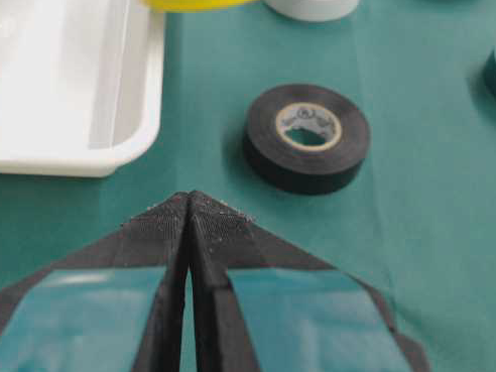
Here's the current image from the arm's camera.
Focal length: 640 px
Test: the roll at [305, 144] width greater than 12 centimetres? Answer in JSON. Answer: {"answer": false}
Estimate the distance from the camera to the roll at [305, 144]. Measure in centimetres. Answer in JSON. Answer: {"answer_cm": 32.9}
